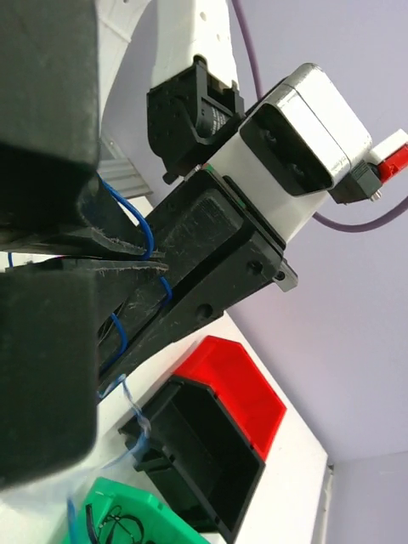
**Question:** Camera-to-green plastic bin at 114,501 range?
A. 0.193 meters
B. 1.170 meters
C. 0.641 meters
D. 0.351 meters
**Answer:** D. 0.351 meters

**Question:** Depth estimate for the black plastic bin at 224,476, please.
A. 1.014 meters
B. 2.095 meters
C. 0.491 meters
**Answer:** C. 0.491 meters

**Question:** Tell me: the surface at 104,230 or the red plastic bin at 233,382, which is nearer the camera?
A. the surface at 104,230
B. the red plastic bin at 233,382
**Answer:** A. the surface at 104,230

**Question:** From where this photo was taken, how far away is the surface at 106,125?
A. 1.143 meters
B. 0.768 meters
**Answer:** B. 0.768 meters

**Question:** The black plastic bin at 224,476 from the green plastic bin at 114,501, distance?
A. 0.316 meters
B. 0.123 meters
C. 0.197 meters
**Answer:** C. 0.197 meters

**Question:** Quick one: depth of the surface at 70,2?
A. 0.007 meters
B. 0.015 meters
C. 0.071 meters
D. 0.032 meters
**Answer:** D. 0.032 meters

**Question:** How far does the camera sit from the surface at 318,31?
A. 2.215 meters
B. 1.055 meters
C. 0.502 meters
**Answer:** C. 0.502 meters

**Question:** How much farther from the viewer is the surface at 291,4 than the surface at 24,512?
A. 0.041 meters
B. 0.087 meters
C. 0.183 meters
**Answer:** C. 0.183 meters

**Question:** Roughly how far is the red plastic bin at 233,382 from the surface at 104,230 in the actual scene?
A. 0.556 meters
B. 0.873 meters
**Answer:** A. 0.556 meters

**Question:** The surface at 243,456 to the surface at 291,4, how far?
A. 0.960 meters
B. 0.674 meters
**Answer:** B. 0.674 meters

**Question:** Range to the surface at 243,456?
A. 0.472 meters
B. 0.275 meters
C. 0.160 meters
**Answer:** A. 0.472 meters

